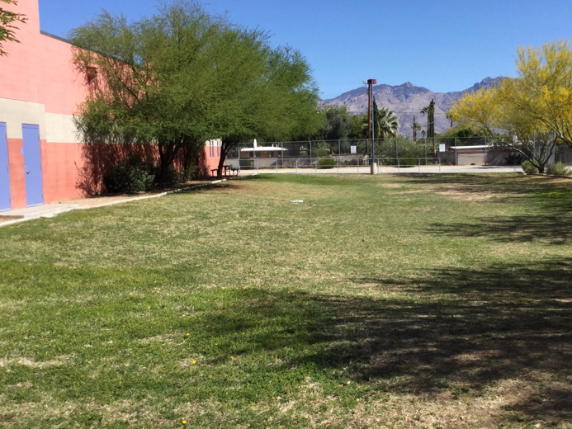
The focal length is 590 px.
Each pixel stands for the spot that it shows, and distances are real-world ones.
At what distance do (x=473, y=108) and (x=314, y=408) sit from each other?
147ft

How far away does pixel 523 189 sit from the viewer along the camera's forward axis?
32.5 meters

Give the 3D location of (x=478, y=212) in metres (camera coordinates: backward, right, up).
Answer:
(-21.57, 7.13, 0.08)

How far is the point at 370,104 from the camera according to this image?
62.5 meters

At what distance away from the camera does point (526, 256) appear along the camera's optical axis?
479 inches

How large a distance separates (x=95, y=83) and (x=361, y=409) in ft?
73.0

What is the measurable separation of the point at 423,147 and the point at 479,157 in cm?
1327

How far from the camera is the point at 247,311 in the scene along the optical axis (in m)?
7.74

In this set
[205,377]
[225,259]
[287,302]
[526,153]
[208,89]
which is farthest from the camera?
[526,153]

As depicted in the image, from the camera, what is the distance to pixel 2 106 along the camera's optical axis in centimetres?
1706

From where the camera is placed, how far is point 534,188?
32.5 meters

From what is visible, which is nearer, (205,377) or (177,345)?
(205,377)

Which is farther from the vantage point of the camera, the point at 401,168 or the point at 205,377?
the point at 401,168

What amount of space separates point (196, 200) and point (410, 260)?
44.7 ft

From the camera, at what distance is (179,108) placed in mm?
24006

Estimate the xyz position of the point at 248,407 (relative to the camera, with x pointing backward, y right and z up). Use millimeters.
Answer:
(-4698, -288, -1519)

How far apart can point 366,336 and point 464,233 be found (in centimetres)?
1037

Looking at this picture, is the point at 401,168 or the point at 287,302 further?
the point at 401,168

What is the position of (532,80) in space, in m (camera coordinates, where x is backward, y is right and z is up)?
(-35.44, 15.17, 8.25)

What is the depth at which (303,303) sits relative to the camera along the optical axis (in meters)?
8.16

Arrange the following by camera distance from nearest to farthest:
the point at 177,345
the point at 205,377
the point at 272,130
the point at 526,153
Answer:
1. the point at 205,377
2. the point at 177,345
3. the point at 272,130
4. the point at 526,153

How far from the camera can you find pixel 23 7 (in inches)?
712

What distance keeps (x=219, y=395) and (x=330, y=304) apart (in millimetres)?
3372
